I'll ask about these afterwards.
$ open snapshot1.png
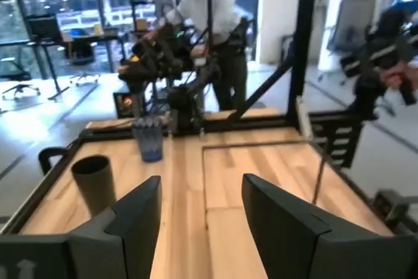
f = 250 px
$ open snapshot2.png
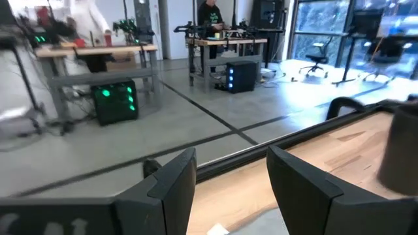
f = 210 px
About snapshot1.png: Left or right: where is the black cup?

left

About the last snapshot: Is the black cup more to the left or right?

right

